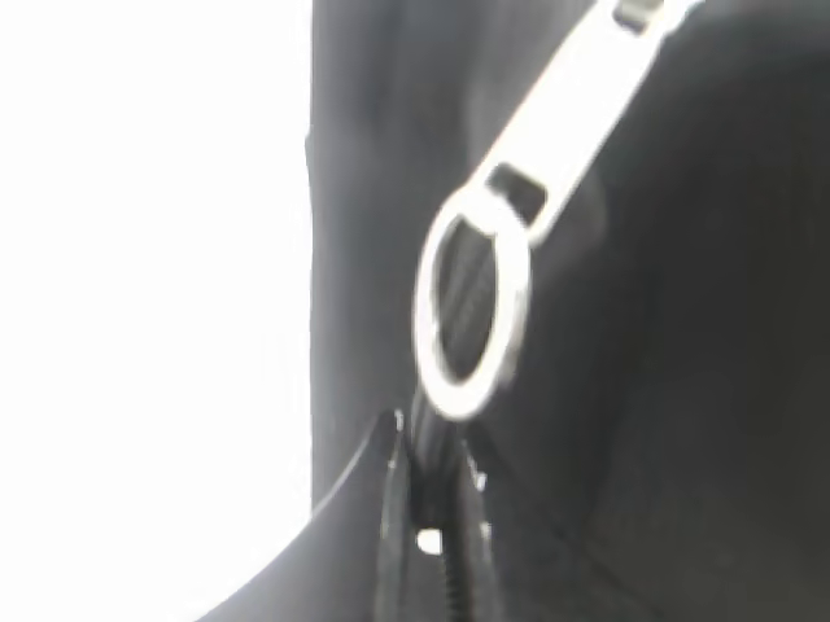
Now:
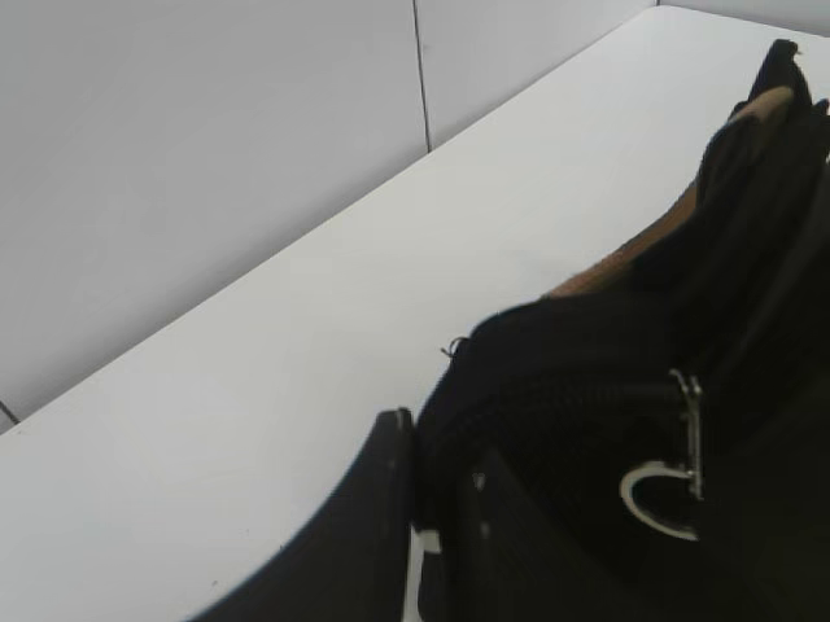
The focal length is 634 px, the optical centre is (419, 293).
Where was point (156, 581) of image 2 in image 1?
out of view
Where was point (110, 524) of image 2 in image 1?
out of view
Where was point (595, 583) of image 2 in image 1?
on the gripper
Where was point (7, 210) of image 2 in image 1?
out of view
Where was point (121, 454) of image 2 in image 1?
out of view
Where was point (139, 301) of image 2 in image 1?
out of view
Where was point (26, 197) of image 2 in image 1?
out of view
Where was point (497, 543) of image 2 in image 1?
on the gripper
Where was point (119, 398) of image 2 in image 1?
out of view
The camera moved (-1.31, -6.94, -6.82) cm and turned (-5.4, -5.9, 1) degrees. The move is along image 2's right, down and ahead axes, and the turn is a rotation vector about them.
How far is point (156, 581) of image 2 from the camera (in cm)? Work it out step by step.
Match in image 1: out of view, so can't triangulate
Estimated depth ≈ 31.6 cm
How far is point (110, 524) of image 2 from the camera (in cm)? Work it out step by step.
Match in image 1: out of view, so can't triangulate
Estimated depth ≈ 33.8 cm
